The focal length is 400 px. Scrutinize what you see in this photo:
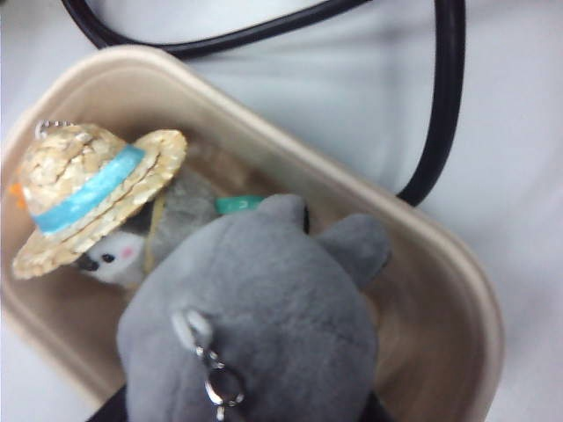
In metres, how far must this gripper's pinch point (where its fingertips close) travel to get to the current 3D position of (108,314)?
0.097

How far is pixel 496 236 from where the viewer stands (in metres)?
0.158

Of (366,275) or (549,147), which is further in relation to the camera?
(549,147)

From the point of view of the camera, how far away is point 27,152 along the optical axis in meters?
0.137

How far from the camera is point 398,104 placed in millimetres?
171

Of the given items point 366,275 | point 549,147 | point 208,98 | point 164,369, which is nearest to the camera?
point 164,369

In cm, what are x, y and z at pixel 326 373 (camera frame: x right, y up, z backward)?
(0.7, -2.9, -7.2)

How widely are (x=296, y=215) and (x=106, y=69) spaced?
93 millimetres

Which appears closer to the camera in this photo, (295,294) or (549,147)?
(295,294)

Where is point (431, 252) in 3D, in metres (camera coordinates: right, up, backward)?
(0.044, -0.013, -0.120)

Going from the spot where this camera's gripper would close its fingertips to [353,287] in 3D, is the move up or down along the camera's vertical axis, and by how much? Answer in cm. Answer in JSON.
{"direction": "up", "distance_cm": 2.1}

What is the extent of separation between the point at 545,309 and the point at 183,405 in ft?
0.467

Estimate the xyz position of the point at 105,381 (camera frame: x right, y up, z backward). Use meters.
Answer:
(-0.063, -0.059, -0.139)

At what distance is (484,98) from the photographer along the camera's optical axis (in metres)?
0.164

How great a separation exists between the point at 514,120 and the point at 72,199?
165 mm

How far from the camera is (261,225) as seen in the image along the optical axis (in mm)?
86

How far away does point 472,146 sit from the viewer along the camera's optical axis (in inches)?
6.42

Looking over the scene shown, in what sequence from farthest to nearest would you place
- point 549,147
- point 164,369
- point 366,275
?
1. point 549,147
2. point 366,275
3. point 164,369

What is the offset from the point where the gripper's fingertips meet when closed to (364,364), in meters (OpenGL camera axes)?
(0.024, 0.007, 0.017)

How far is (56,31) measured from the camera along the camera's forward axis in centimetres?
21.3

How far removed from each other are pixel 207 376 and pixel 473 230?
0.129 m

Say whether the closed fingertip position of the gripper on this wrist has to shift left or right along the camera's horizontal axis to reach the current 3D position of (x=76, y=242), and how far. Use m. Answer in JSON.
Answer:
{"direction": "left", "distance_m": 0.054}

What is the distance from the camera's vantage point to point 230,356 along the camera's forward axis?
0.068 meters

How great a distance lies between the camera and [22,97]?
0.213 meters

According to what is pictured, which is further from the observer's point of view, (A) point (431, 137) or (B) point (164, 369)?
(A) point (431, 137)

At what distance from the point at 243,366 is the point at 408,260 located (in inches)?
3.15

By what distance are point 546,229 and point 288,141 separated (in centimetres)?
10.7
